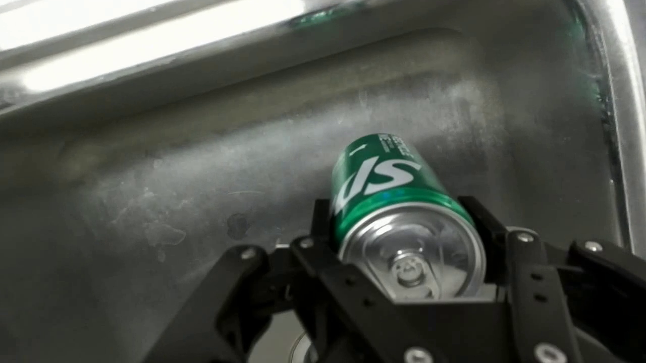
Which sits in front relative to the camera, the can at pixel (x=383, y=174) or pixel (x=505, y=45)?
can at pixel (x=383, y=174)

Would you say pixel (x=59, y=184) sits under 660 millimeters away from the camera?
Yep

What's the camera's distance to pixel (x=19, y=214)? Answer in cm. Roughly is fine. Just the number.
23

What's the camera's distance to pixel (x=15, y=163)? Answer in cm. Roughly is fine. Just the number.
23

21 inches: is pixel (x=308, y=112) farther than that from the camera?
Nope

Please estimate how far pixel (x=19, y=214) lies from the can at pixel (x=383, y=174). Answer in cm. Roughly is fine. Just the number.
23

